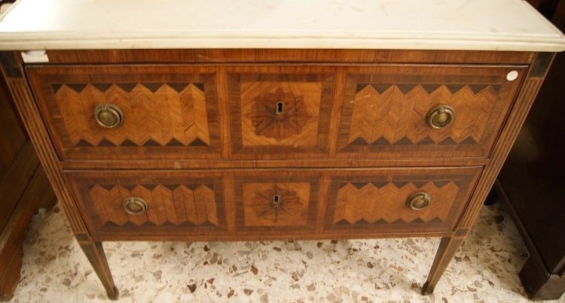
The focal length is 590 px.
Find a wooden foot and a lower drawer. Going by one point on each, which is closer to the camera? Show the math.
Wooden foot: at (441, 262), depth ≈ 178.9 cm
Lower drawer: at (270, 201), depth ≈ 158.2 cm
Comparison: 158.2 < 178.9
Closer to the camera: lower drawer
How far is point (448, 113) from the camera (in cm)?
141.1
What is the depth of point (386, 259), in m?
2.028
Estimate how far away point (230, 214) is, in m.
1.612
